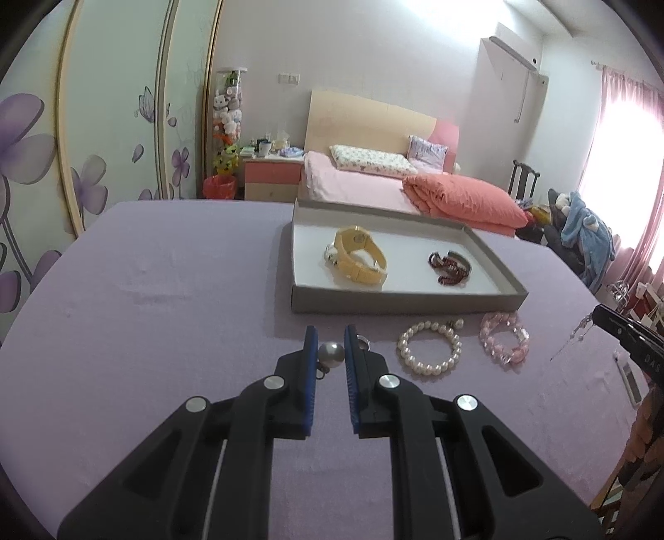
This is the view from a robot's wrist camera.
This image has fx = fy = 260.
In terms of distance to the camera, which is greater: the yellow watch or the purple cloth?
the yellow watch
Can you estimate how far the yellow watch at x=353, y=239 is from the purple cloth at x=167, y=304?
about 23.9 cm
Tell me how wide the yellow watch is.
about 8.0 cm
